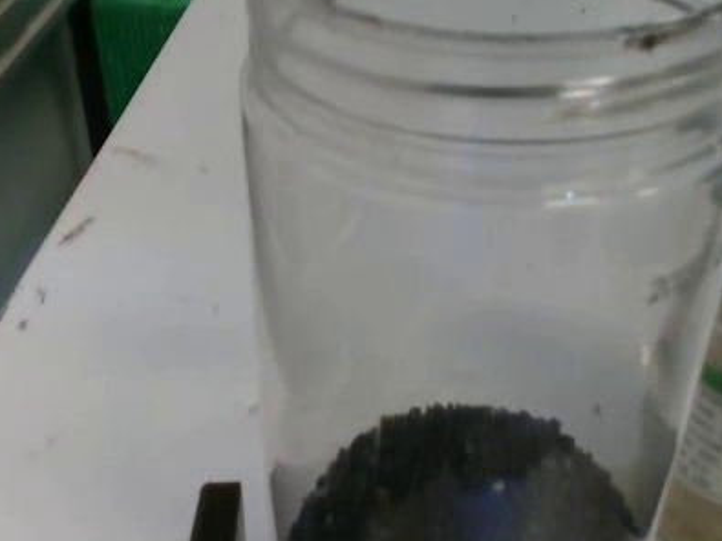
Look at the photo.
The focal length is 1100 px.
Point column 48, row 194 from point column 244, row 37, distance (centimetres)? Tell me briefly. About 41 centimetres.
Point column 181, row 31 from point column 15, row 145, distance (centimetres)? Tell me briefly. About 33 centimetres.
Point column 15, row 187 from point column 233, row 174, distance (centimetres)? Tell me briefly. About 43 centimetres.
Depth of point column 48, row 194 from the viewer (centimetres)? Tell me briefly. About 89 centimetres.
